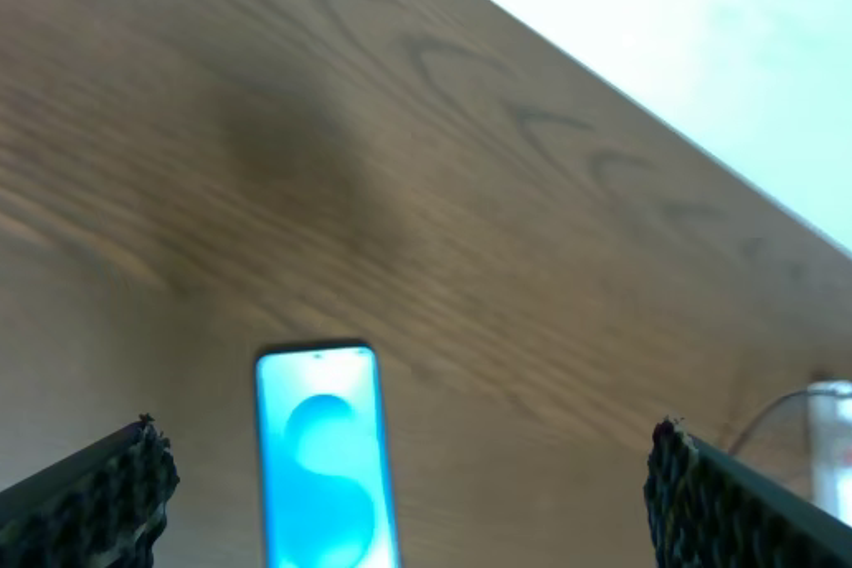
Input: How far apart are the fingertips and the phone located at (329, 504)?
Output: From the fingertips, the distance to the phone comes to 24.0 centimeters.
